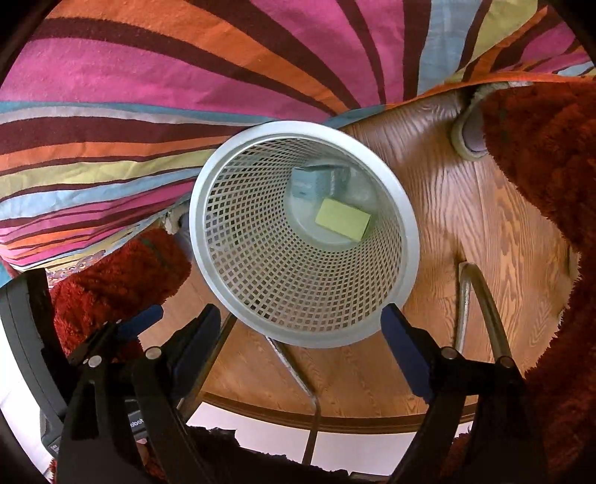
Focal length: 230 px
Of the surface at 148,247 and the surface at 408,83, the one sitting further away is the surface at 148,247.
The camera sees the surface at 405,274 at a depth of 190 millimeters.
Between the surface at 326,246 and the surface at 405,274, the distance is 249 millimeters.
